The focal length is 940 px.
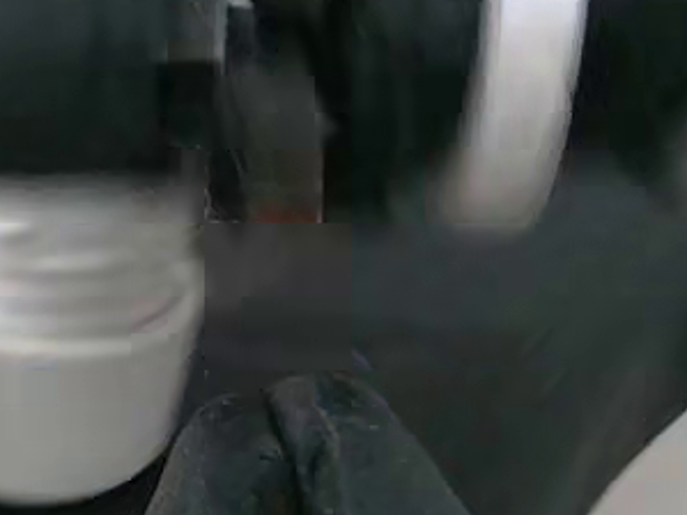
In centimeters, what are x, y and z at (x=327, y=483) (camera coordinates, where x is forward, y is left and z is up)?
(7.2, 0.1, -1.8)

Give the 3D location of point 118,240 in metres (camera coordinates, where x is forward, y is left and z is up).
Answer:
(0.169, 0.041, 0.003)

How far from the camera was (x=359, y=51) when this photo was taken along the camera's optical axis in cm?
11.9

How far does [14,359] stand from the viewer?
0.180 meters

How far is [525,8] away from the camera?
117mm

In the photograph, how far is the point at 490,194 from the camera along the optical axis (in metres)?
0.126

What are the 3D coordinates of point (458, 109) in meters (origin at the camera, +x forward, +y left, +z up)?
(0.122, -0.014, 0.018)

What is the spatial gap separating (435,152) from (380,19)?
0.019 metres

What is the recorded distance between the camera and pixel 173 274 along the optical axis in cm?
19.2

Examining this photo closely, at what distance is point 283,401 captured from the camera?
8.8 cm

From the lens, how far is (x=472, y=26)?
11.8 cm

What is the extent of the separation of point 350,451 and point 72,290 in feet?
0.370

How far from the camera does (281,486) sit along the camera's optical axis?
7.3cm

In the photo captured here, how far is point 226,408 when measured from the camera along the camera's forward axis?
3.49 inches
